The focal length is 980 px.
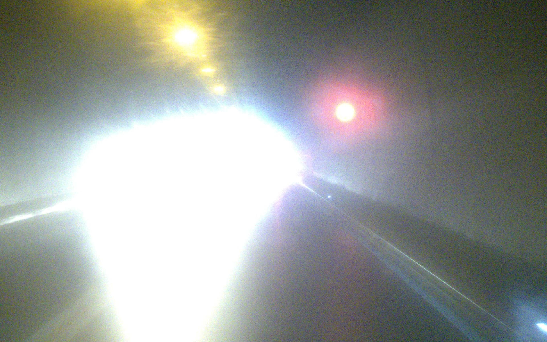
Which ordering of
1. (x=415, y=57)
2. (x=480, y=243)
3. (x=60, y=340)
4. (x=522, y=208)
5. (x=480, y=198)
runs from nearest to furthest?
(x=60, y=340)
(x=522, y=208)
(x=480, y=243)
(x=480, y=198)
(x=415, y=57)

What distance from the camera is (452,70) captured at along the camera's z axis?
1800 cm

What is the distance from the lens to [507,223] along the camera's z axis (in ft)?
45.5

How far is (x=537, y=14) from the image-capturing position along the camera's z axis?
11966mm

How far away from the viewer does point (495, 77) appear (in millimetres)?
15023

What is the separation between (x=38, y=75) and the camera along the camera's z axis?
2867 cm

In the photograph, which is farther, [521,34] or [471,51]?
[471,51]

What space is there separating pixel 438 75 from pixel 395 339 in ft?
40.2

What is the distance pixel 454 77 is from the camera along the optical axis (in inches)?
708

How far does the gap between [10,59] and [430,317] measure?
1893 cm

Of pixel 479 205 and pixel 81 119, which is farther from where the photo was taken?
pixel 81 119

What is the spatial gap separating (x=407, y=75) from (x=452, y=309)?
1480cm

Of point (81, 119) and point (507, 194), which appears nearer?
point (507, 194)

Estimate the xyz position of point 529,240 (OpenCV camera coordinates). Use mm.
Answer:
(3260, 923, 12345)

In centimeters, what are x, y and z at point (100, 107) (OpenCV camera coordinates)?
(-616, -217, 3513)

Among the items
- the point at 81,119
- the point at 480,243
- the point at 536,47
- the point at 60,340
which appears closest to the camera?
the point at 60,340

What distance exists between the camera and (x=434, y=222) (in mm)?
18685

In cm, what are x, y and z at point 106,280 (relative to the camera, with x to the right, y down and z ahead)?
(-191, 130, 1130)

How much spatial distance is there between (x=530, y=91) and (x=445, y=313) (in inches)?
189

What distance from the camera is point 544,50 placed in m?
12.4

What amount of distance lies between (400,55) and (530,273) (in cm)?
1325

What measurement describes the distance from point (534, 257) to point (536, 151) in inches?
58.4

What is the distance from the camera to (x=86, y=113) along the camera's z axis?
35.0 metres
